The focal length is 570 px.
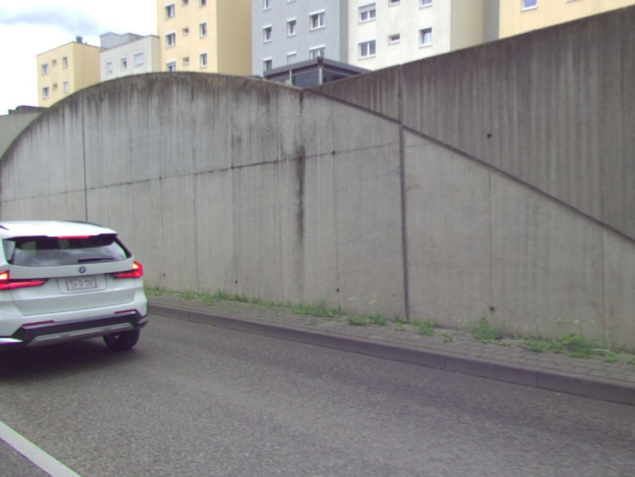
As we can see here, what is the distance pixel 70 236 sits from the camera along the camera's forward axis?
583 centimetres

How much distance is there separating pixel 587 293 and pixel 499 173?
1.60 m

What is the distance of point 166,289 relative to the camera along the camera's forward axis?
21.6 feet

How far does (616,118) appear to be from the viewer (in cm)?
534

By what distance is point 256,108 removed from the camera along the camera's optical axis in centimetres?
955

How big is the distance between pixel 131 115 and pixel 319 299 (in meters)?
6.92

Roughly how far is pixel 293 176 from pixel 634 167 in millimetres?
5009

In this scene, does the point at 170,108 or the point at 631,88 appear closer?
the point at 631,88

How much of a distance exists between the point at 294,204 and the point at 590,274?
15.3 feet

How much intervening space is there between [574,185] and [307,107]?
14.3ft

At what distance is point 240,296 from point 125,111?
6.13m

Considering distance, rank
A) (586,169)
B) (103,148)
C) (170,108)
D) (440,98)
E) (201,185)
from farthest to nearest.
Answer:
(103,148)
(170,108)
(201,185)
(440,98)
(586,169)

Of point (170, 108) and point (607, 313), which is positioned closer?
point (607, 313)

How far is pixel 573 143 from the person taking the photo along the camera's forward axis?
5.65m

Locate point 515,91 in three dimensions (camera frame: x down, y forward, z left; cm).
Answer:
(-158, 616, -219)

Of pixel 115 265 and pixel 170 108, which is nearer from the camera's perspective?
pixel 115 265

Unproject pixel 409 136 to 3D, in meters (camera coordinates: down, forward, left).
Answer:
(-1.27, 7.24, -1.19)

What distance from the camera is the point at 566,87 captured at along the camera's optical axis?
5.68 m

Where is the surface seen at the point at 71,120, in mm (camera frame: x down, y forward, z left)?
(-2946, 15313, 6310)

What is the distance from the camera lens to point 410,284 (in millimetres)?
7341

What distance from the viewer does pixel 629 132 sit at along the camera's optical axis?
5267 millimetres

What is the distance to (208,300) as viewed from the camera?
9014 millimetres

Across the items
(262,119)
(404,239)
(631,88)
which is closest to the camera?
(631,88)
